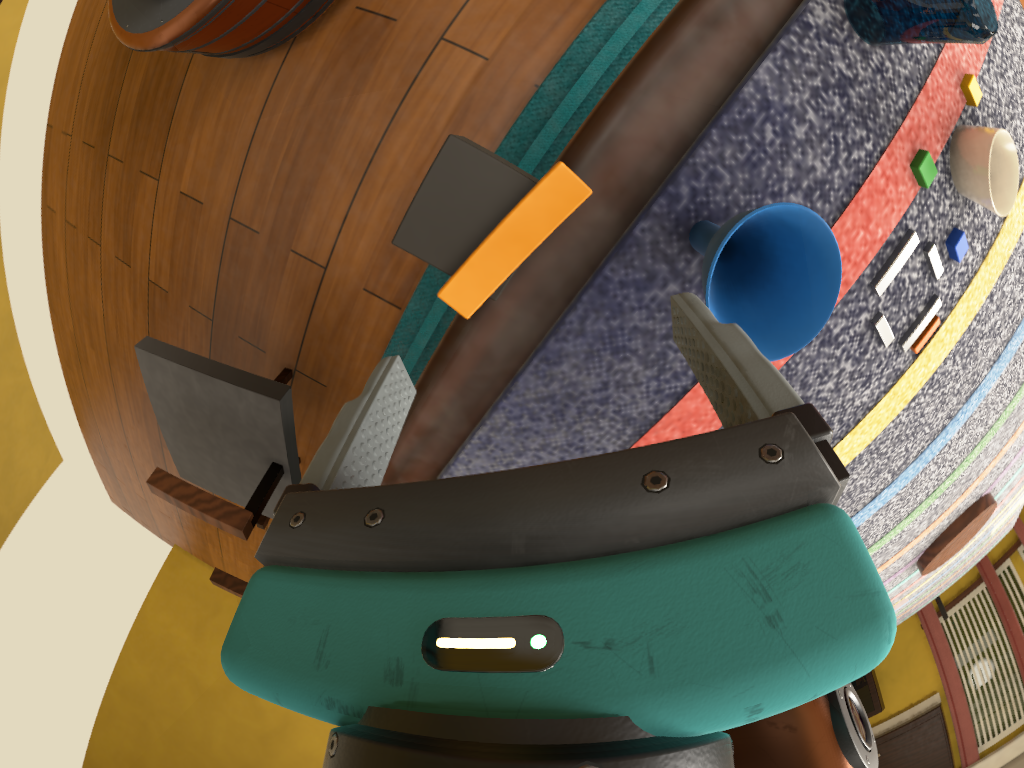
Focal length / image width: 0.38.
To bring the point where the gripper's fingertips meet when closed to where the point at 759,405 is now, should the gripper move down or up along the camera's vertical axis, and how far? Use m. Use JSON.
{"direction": "down", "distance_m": 0.020}

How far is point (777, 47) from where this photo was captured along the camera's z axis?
0.17 meters

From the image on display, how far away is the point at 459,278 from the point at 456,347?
10.8 centimetres

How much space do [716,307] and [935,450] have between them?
0.72 metres

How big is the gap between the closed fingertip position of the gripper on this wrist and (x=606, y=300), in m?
0.19

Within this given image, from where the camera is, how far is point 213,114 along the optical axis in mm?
748

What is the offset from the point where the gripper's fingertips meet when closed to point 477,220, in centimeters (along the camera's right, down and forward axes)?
(-3.2, -9.6, 9.5)

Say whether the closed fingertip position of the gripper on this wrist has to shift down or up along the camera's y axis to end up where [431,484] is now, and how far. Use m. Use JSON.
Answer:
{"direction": "down", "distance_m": 0.034}

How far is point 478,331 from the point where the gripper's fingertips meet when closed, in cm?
20.7

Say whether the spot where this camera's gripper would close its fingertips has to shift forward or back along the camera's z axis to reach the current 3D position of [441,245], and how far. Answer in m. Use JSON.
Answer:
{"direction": "forward", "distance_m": 0.106}

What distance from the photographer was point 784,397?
0.253 ft

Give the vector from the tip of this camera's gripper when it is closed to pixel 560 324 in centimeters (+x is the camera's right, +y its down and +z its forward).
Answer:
(3.3, -3.6, 18.0)

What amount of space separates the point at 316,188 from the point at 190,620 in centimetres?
384.2

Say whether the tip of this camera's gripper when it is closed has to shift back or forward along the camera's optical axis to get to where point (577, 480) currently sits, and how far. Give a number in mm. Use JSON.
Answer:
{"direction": "back", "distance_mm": 90}

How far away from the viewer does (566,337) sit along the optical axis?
13.29 inches

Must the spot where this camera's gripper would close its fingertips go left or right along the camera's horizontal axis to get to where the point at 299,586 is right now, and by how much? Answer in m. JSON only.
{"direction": "left", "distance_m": 0.047}

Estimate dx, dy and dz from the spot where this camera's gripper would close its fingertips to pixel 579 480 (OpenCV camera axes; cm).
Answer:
(0.2, 3.1, -9.0)

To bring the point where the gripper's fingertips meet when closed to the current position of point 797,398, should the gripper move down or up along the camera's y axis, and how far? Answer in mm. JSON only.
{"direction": "down", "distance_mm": 19}

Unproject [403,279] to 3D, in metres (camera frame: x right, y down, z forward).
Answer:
(-0.322, -0.310, 1.088)

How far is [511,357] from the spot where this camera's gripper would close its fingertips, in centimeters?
21.5
